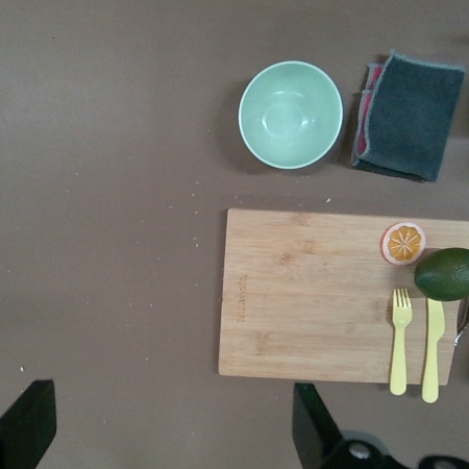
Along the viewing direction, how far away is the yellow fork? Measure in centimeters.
53.5 centimeters.
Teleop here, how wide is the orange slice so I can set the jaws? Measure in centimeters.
5.6 centimeters.
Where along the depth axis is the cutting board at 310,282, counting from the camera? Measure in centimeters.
54.0 centimeters.
